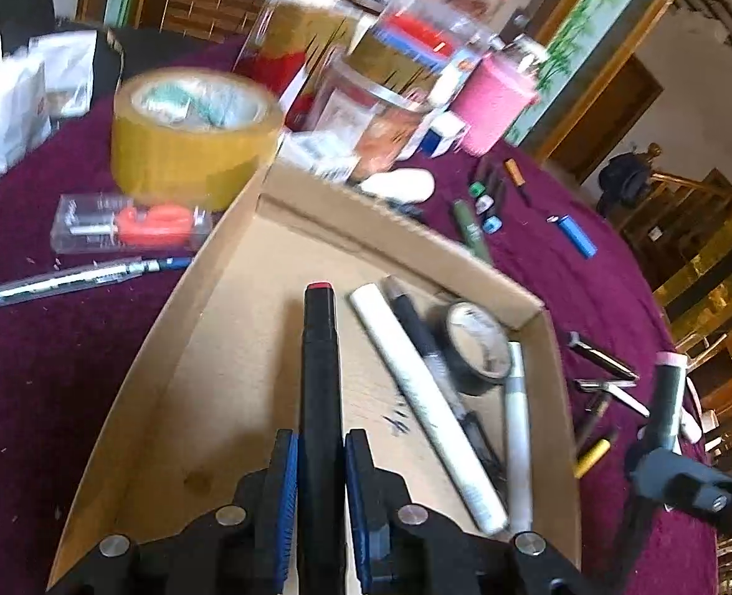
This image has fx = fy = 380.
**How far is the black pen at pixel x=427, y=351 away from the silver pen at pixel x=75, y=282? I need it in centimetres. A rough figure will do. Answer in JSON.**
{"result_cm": 18}

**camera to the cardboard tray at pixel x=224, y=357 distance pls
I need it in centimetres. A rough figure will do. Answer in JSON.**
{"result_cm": 16}

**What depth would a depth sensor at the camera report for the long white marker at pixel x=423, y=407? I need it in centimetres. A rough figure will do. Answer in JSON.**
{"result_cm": 18}

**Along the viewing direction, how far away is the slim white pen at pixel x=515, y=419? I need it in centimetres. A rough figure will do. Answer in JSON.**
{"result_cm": 21}

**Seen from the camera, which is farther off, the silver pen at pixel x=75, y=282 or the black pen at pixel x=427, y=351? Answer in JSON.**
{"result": "black pen"}

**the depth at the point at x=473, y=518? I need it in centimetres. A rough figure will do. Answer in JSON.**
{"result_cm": 16}

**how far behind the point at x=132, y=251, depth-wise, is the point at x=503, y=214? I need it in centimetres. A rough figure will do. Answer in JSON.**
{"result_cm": 25}

